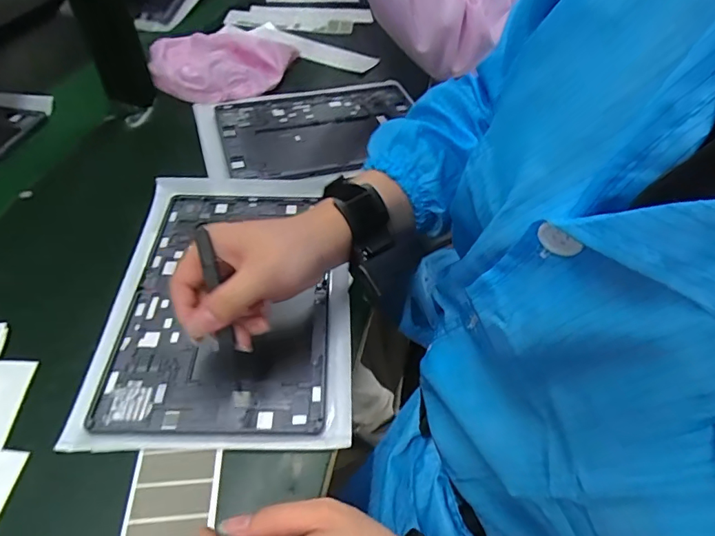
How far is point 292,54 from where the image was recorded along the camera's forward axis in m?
0.72

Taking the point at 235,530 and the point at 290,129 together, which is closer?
the point at 235,530

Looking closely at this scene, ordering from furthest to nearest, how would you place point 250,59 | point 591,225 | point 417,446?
point 250,59 → point 417,446 → point 591,225

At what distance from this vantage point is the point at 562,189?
8.42 inches

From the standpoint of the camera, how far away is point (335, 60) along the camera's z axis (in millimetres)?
751

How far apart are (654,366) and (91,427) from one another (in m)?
0.34

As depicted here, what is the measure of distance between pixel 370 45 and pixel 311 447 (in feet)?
2.25

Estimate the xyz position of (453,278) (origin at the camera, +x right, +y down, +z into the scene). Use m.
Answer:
(0.067, 0.007, 0.328)

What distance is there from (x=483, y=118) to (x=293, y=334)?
0.796 ft

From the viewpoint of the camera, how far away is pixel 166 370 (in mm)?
366

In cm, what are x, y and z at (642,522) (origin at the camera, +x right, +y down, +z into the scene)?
(11.0, 9.9, 18.3)

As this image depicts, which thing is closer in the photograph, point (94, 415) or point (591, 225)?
point (591, 225)

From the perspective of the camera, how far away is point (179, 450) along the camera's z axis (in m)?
0.33

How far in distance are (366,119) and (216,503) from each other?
47.9 centimetres

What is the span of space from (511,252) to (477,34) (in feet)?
1.43

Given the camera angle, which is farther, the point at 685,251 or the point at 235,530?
the point at 235,530

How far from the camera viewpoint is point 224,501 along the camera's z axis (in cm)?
31.2

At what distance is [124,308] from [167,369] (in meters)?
0.08

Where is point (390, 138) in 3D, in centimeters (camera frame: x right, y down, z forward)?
(2.7, -10.8, 39.4)

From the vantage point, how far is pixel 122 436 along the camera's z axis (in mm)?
328

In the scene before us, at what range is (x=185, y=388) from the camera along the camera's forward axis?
35.7cm

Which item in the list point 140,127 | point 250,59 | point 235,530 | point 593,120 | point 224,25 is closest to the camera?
point 593,120

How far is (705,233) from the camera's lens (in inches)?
6.00
